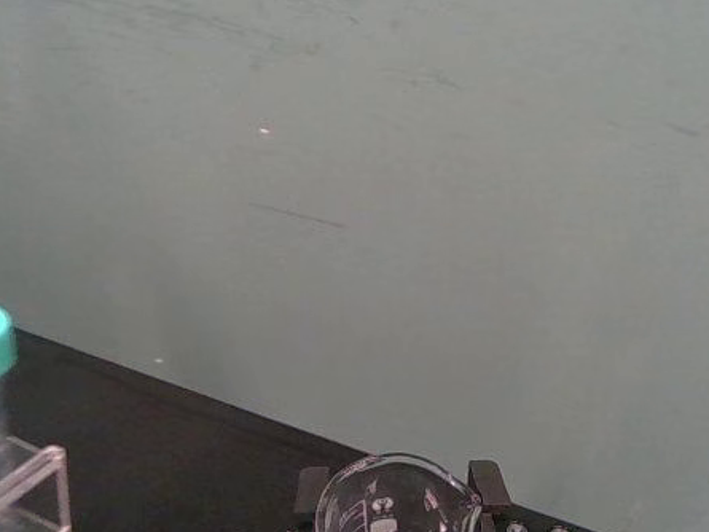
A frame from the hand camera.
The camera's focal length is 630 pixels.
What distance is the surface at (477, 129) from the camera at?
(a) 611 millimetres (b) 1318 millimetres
a
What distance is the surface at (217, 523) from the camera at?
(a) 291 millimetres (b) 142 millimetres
a
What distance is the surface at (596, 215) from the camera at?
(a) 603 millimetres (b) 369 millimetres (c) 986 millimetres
a
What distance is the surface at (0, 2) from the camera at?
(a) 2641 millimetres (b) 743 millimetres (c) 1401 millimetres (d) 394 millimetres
b
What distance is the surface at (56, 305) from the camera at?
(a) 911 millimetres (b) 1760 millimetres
a
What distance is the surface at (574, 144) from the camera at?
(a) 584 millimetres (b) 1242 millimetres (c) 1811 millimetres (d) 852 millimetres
a
